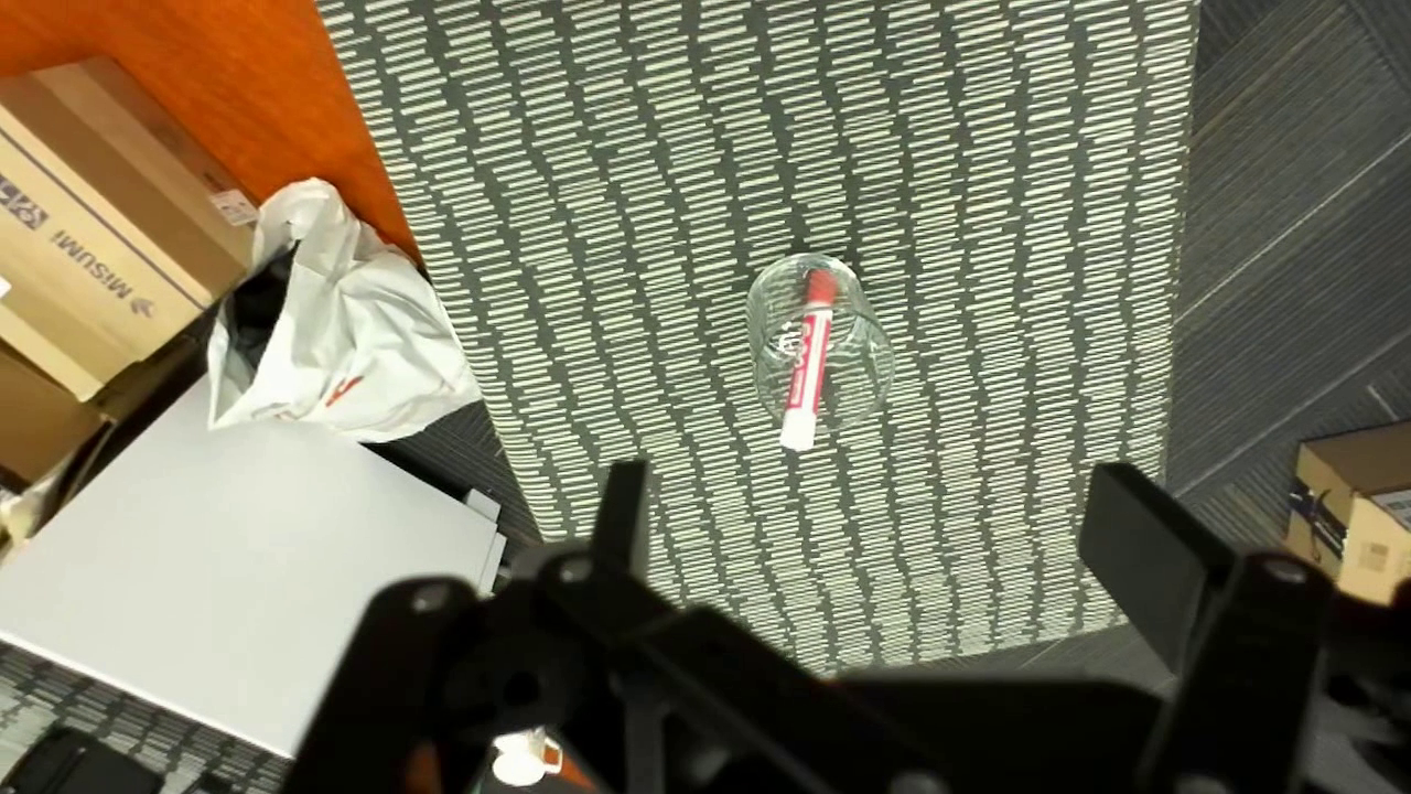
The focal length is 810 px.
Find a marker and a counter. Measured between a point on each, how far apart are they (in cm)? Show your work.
Marker: pixel (810, 351), depth: about 48.8 cm
Counter: pixel (993, 222), depth: about 50.8 cm
Gap across the image: about 14.3 cm
Depth gap = 50.8 - 48.8 = 2.0 cm
Total distance = sqrt(gap across the image^2 + depth gap^2) = sqrt(14.3^2 + 2.0^2) = 14.4 cm
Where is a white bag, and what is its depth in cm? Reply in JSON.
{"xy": [364, 341], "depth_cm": 96.4}
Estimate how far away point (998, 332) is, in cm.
54.9
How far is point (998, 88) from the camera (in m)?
0.467
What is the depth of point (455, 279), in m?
0.511
